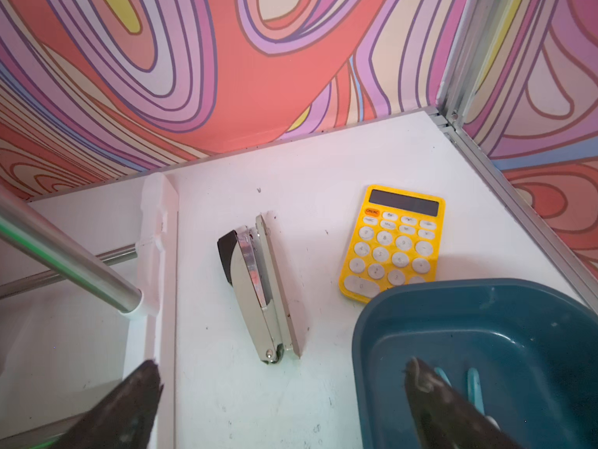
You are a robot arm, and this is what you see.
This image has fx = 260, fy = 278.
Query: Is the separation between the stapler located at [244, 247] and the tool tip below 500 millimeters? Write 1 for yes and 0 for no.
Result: 1
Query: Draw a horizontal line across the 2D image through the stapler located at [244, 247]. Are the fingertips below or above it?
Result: below
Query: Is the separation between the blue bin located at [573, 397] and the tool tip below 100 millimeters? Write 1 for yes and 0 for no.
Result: 0
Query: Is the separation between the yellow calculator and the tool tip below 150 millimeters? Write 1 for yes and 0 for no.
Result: 0
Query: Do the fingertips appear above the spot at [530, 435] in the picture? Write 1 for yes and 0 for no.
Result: 1
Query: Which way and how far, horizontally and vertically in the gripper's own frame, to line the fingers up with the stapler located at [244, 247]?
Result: left: 43 millimeters; down: 66 millimeters
